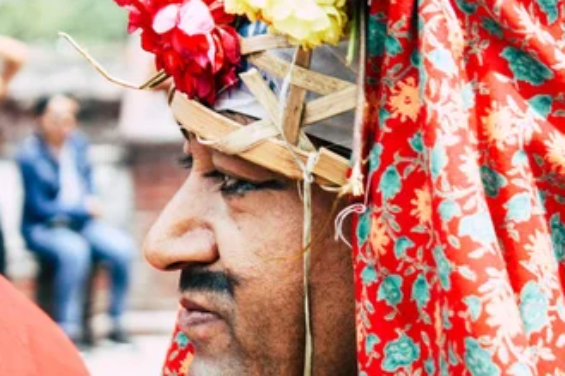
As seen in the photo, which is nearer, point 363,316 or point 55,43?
point 363,316

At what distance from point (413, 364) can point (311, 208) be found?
28 centimetres

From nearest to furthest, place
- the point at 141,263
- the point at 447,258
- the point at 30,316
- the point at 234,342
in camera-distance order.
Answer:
1. the point at 447,258
2. the point at 234,342
3. the point at 30,316
4. the point at 141,263

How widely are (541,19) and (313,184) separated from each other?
15.6 inches

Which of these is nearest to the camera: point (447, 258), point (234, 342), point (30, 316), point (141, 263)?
point (447, 258)

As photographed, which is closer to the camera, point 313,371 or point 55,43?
point 313,371

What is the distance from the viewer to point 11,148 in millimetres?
13236

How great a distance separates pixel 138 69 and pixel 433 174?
467 inches

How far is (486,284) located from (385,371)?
251mm

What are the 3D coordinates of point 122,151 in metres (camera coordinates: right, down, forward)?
(-1.45, -0.33, 13.14)

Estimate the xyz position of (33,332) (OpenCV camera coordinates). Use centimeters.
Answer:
(-44, 25, 254)

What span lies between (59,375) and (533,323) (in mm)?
1001

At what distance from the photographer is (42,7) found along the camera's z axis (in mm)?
15185

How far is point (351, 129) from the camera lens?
6.64 feet

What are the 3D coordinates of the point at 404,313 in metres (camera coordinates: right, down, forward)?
(0.16, 0.17, 1.93)

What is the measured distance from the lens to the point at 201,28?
2.05 metres

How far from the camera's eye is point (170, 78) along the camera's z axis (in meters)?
2.17

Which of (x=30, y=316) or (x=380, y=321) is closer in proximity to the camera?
(x=380, y=321)

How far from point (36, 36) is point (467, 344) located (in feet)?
45.0

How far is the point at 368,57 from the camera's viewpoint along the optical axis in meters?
1.99

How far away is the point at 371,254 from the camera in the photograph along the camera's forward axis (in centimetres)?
195

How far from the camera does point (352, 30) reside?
6.57 feet

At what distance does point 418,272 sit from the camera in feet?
6.25
